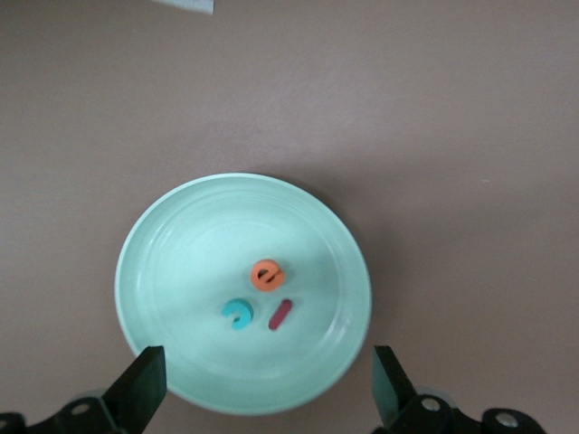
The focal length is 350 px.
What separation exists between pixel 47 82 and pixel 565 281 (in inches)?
17.25

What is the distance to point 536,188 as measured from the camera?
0.270 m

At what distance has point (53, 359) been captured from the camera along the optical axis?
308mm

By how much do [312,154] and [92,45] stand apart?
0.182 metres

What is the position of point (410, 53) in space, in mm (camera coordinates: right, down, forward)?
(86, -122, 254)

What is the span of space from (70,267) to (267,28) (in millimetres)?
249

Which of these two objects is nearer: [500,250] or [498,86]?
[498,86]

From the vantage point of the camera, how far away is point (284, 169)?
10.71 inches

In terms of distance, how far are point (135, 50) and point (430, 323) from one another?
1.040 ft

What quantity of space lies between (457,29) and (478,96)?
0.050 meters

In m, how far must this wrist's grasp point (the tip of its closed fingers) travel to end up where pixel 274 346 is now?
0.134

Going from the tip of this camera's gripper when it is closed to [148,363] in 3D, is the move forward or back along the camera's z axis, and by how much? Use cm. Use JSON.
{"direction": "back", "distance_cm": 3.2}

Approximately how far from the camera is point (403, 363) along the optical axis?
301 mm

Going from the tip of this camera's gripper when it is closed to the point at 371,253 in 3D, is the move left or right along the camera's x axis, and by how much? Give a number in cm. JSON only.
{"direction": "right", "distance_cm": 7.4}

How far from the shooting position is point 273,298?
285mm

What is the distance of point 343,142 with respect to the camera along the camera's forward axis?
267 mm

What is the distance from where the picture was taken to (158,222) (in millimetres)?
269

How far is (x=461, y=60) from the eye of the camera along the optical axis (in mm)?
254

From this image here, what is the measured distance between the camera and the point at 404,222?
277 mm

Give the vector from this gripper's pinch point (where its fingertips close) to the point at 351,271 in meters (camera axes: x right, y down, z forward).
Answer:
(0.056, -0.023, 0.104)

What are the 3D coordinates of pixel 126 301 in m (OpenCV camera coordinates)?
(-0.131, 0.063, 0.274)

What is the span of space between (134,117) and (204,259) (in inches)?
4.80

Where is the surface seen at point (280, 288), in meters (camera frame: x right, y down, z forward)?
(-0.010, 0.055, 0.283)

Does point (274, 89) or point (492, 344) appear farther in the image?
point (492, 344)

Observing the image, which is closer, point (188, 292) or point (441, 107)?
point (441, 107)
